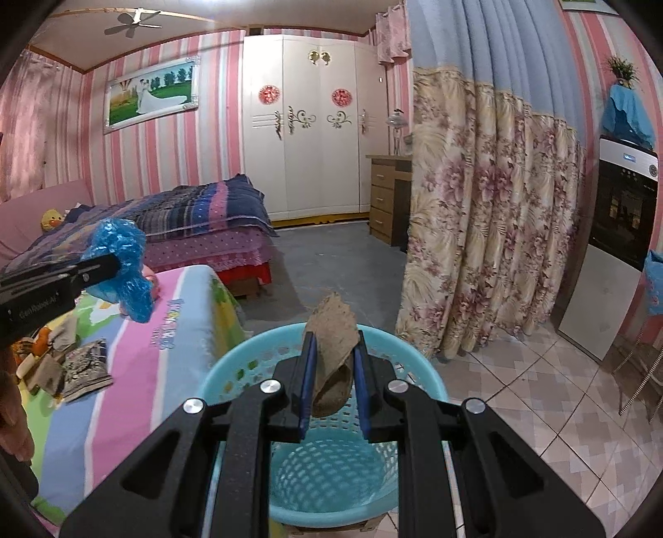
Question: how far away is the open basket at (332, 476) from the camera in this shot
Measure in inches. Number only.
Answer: 12.3

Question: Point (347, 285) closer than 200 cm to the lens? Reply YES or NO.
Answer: YES

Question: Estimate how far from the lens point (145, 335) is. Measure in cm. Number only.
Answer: 30.9

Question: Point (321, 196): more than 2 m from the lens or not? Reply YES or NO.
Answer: YES

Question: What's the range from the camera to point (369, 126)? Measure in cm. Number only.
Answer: 243.9

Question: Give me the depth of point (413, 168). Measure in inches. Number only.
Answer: 23.7

